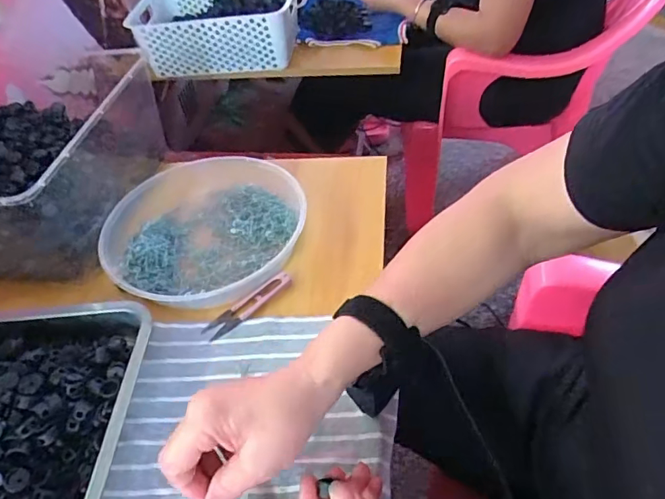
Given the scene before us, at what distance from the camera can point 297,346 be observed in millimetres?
474

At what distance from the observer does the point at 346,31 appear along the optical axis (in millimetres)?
1024

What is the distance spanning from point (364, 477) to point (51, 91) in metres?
0.857

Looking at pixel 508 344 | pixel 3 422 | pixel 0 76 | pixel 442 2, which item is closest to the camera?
pixel 3 422

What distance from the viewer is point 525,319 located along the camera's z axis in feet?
1.962

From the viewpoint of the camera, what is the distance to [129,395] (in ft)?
1.425

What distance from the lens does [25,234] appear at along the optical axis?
580mm

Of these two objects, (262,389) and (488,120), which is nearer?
(262,389)

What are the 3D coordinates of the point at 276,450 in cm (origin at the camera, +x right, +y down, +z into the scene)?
(-3.6, 12.9, 32.1)

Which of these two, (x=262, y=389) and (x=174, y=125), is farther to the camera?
(x=174, y=125)

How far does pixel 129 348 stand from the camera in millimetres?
475

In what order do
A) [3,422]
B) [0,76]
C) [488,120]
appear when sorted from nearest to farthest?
[3,422], [0,76], [488,120]

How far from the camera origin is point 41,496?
377 millimetres

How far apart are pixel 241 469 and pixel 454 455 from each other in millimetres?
318

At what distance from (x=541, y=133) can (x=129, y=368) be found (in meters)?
0.976

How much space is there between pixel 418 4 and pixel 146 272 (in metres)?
0.711

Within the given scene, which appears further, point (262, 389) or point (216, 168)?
point (216, 168)

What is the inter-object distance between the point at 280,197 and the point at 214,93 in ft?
3.126

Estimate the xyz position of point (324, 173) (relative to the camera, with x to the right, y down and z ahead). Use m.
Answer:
(-0.011, -0.102, 0.673)

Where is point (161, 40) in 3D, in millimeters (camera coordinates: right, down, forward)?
(-313, -381, 918)

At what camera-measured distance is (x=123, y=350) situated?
47.1 centimetres

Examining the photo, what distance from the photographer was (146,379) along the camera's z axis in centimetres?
46.8

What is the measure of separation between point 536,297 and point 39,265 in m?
0.566
